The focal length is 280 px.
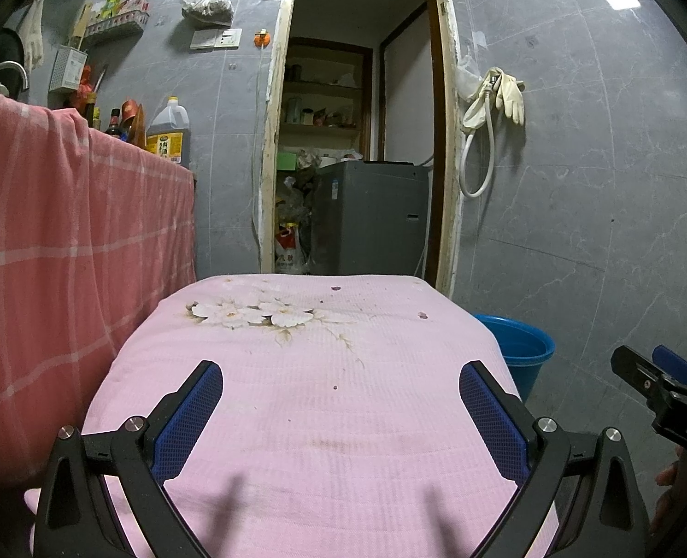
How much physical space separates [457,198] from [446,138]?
25.7 cm

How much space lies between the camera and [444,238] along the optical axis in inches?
43.07

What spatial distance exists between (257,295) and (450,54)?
1.253 m

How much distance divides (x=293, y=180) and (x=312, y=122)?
61.4 cm

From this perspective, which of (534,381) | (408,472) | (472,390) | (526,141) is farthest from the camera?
(526,141)

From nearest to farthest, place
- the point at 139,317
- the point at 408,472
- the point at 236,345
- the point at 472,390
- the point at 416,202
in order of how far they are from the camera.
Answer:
1. the point at 472,390
2. the point at 408,472
3. the point at 236,345
4. the point at 139,317
5. the point at 416,202

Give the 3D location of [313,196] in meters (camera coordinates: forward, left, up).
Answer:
(1.693, 0.187, 0.513)

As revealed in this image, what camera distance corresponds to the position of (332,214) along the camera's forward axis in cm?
137.9

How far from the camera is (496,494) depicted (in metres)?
0.116

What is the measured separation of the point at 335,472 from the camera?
13.6cm

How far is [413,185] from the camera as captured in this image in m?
1.376

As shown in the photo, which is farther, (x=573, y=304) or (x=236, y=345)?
(x=573, y=304)

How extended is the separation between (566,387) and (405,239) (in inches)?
40.72

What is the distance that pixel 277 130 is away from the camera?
31.48 inches

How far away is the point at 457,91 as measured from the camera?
2.926ft

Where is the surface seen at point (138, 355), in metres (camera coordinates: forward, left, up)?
(0.228, 0.211, -0.078)

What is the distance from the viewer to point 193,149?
0.709 m

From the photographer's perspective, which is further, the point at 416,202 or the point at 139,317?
the point at 416,202

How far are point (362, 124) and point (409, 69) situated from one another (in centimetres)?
65.4

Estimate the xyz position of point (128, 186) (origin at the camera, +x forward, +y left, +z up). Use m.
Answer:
(0.290, 0.294, 0.128)

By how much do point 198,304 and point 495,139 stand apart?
1138 millimetres

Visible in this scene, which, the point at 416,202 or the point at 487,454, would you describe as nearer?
the point at 487,454

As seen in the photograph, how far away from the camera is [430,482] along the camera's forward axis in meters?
0.129
